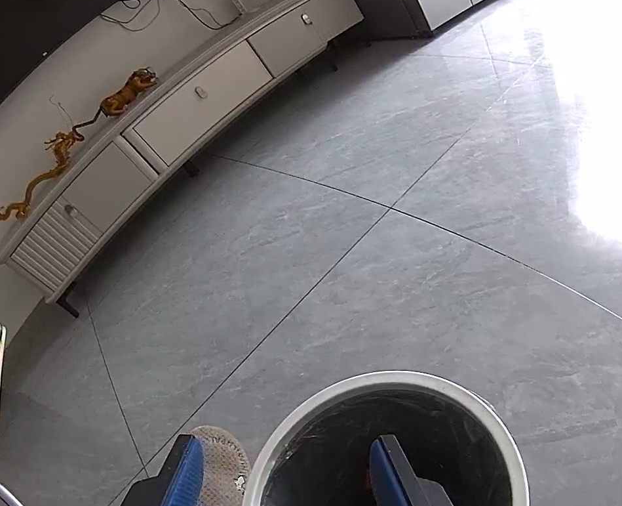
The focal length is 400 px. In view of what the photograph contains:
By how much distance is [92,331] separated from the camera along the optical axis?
48.75 inches

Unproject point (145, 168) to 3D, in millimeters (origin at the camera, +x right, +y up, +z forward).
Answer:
(-601, 335, 1396)

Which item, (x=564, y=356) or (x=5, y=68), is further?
(x=5, y=68)

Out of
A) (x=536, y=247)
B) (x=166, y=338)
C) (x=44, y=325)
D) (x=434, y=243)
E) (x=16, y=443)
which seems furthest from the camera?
(x=44, y=325)

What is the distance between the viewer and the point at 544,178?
772 millimetres

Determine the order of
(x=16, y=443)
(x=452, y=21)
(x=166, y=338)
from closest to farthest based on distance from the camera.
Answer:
(x=166, y=338) → (x=16, y=443) → (x=452, y=21)

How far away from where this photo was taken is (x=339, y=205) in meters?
1.018

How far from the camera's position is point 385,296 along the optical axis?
29.77 inches

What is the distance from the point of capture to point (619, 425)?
0.404 m

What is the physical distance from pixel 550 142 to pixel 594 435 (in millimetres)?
692

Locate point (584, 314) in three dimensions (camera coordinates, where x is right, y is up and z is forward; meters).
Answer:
(0.444, -0.073, 0.541)

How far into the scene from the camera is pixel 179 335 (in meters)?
0.975

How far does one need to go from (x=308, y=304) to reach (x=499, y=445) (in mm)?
600

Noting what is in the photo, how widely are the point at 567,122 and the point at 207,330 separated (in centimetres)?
106.6

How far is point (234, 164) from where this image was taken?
1.501 m

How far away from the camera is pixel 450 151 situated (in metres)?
0.967

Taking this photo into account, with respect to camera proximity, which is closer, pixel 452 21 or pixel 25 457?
pixel 25 457

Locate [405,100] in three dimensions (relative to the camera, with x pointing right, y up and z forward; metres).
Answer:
(0.311, 0.519, 1.254)

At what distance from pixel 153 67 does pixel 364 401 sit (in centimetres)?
168.7

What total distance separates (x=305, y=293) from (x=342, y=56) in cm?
145.0

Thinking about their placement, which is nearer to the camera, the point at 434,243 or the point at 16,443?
the point at 434,243

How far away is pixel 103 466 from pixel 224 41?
149.8 centimetres

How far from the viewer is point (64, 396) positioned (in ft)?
3.545
